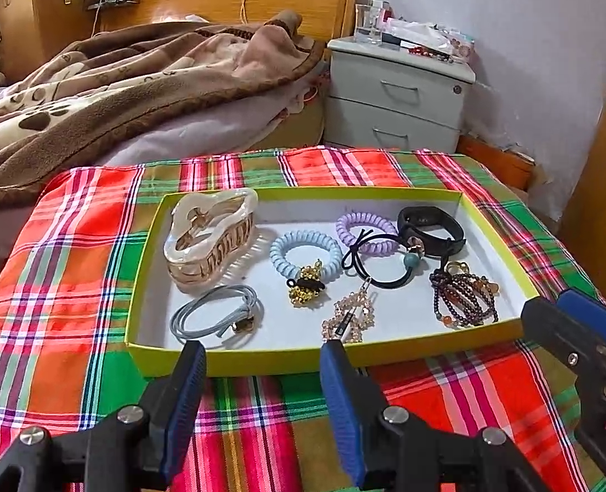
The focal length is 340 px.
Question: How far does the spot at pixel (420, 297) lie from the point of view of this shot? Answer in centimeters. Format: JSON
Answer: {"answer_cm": 24.1}

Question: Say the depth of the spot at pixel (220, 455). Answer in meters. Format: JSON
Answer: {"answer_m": 0.147}

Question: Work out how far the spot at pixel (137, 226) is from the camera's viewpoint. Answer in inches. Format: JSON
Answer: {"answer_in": 11.0}

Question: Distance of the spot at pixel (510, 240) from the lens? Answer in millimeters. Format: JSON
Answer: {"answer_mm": 311}

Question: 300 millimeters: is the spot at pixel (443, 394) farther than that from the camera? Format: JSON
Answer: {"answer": false}

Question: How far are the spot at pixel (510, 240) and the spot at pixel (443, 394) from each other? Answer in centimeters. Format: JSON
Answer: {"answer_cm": 20.6}

